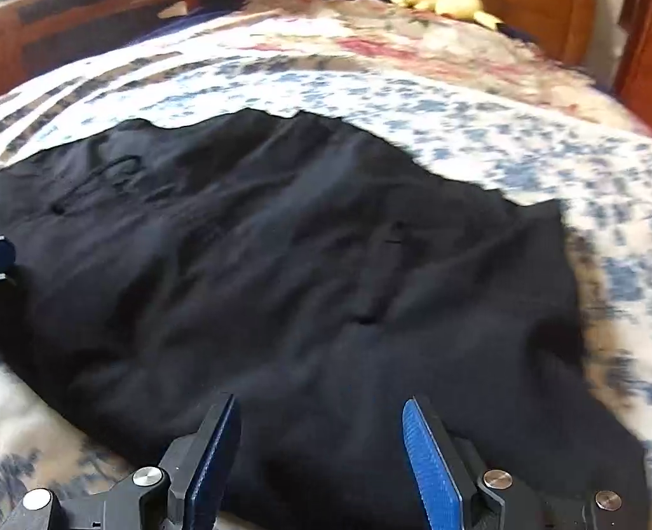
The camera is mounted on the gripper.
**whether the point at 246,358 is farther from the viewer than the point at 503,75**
no

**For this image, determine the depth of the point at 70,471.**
Depth: 0.124 metres.

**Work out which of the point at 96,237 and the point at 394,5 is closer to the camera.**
It looks like the point at 96,237 is nearer.

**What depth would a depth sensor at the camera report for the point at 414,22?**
Roughly 1.239 metres.

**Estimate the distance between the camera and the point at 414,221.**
About 0.237 metres from the camera.

